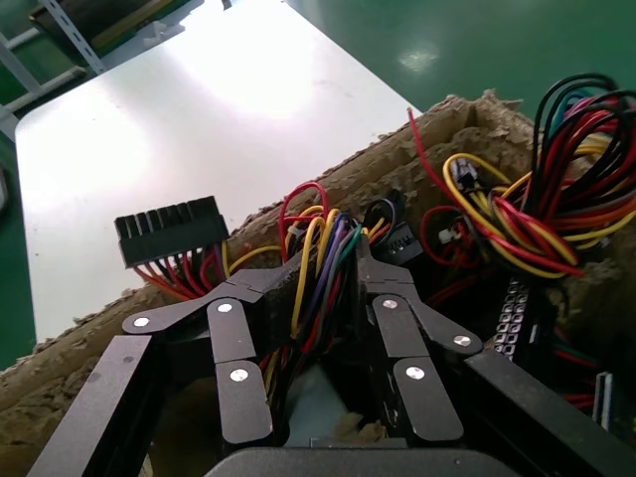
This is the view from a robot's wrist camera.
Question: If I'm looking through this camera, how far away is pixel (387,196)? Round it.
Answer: approximately 8 inches

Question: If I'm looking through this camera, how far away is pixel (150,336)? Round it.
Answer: approximately 4 inches

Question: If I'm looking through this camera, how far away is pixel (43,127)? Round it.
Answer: approximately 32 inches

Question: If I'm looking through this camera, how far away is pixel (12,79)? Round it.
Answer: approximately 92 inches

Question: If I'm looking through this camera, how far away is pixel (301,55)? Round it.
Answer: approximately 29 inches

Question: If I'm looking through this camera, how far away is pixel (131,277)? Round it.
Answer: approximately 22 inches

